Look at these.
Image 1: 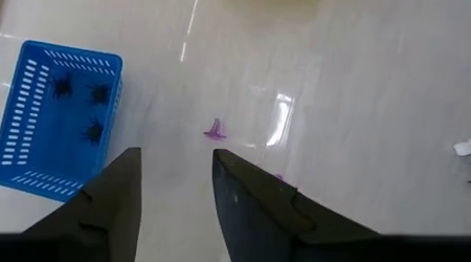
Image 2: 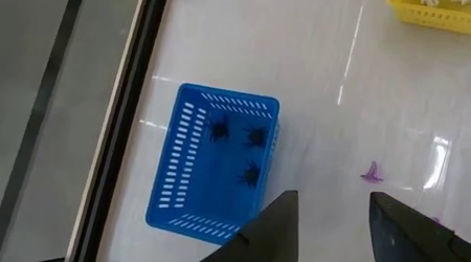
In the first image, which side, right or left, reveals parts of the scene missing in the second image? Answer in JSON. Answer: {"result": "right"}
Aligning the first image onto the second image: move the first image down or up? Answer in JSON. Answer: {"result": "down"}
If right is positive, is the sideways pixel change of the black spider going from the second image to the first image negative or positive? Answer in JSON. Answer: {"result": "negative"}
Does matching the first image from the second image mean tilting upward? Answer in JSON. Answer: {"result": "no"}
